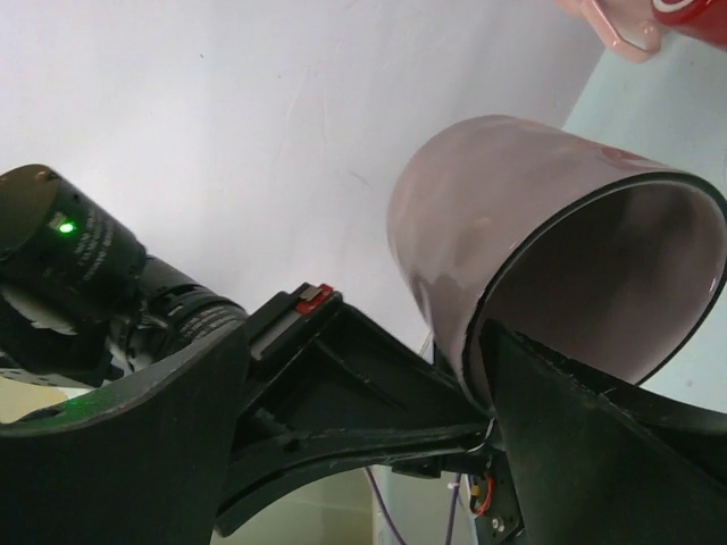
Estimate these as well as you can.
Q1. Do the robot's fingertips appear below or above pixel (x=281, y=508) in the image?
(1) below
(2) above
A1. 2

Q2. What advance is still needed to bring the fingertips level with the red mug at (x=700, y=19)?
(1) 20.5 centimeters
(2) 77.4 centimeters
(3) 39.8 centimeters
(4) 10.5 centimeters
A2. 1

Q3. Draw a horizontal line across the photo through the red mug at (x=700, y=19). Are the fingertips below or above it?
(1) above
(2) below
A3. 2

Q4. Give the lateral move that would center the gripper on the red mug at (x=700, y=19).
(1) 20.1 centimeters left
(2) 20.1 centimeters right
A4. 2

